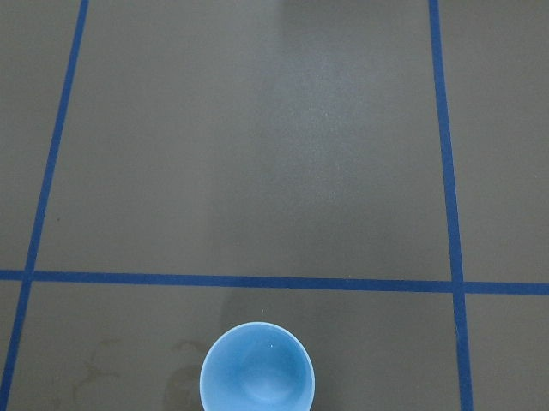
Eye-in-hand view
Query: Is the spot at pixel (535, 225) nearer the camera than the spot at pixel (154, 98), or is it the reverse? Tell me briefly.
Result: The spot at pixel (535, 225) is in front.
Query: Depth of the spot at pixel (266, 22) from the viewer? Tell me briefly.
Result: Depth: 424 mm.
Query: depth from camera for the spot at pixel (298, 261)
Tell me briefly.
Result: It's about 368 mm away.
Query: How far is the spot at pixel (486, 87) to the spot at pixel (298, 261)? Tell me briefly.
Result: 252 mm
